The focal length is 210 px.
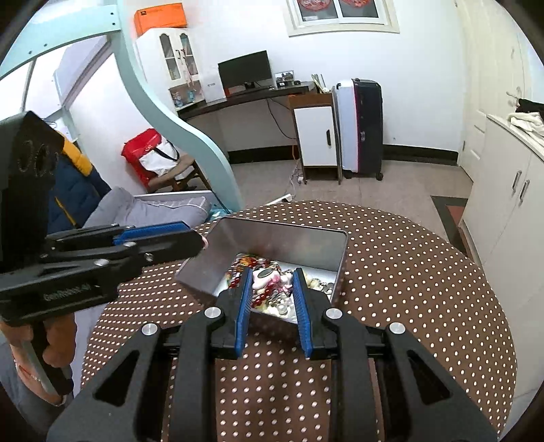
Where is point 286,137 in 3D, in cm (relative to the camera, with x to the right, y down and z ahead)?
(14.9, -89.6, 207.6)

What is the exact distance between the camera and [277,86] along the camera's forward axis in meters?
1.535

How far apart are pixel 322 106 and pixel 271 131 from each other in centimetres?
95.0

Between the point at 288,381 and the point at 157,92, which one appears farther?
the point at 157,92

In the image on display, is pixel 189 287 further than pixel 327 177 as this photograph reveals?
No

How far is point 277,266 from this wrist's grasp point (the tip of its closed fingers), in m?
0.115

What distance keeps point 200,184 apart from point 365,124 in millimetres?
1449

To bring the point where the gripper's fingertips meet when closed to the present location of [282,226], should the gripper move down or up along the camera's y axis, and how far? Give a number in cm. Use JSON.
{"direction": "up", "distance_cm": 3.3}

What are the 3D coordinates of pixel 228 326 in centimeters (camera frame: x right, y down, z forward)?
(-1.7, 4.0, 7.4)

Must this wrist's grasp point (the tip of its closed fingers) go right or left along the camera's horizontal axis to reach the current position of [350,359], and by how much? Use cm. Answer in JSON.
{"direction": "right", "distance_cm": 2.4}

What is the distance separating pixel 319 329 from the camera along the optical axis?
0.239 feet

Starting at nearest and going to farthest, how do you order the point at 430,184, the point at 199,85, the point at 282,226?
the point at 282,226
the point at 430,184
the point at 199,85

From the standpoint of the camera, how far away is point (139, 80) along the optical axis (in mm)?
539

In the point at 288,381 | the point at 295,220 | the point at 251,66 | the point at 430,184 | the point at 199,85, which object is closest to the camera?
the point at 288,381

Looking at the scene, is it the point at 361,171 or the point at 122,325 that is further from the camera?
the point at 361,171

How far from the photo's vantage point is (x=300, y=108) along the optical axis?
1271 millimetres

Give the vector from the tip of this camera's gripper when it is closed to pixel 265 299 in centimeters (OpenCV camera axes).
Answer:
(-0.8, 4.2, 7.9)

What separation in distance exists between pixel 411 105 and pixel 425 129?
280mm

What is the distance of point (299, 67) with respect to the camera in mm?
1536

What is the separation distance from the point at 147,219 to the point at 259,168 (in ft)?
4.938

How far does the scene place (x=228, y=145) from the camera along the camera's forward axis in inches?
92.18

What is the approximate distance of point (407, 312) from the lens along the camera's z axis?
167 millimetres

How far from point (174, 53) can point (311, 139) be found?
1587 millimetres

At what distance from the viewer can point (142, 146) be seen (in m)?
1.407

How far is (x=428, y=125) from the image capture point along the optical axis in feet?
4.811

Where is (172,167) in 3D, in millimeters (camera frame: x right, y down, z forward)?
(-773, -433, 1485)

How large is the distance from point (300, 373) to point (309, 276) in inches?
4.26
